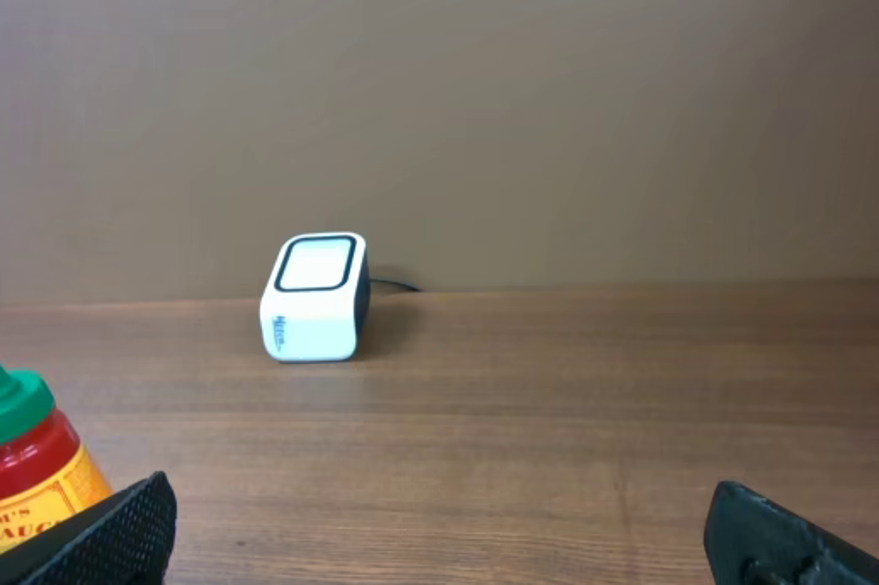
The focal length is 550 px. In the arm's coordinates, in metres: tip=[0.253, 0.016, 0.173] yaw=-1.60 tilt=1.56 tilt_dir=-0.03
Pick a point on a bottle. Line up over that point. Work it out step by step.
Bottle: pixel (21, 475)
Going straight down, the gripper lands: below the image
Offset right in the image ≈ -0.162 m
Offset up in the image ≈ 0.085 m
Image right, in the arm's axes = (cos(yaw), sin(yaw)) = (cos(-1.60), sin(-1.60)) = (-0.029, -1.000)
Image up, in the arm's axes = (-sin(yaw), cos(yaw)) = (1.000, -0.029)
Move = offset right * image right + offset up * image up = -0.162 * (-0.029, -1.000) + 0.085 * (1.000, -0.029) = (0.090, 0.160) m
New position = tip + move = (0.253, 0.016) + (0.090, 0.160) = (0.343, 0.176) m
Length of the move = sqrt(0.090^2 + 0.160^2) = 0.184 m
Lined up already (within 0.02 m)? 0.184 >= 0.02, so no
